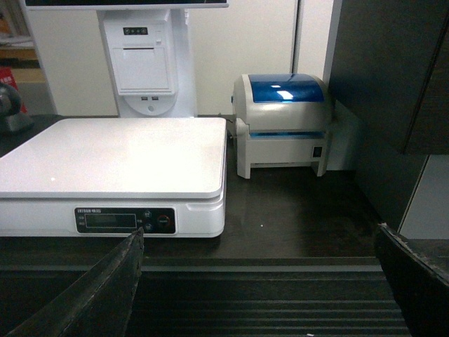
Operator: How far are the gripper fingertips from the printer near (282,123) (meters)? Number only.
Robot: 0.417
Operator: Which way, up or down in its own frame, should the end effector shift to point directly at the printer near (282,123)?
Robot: down
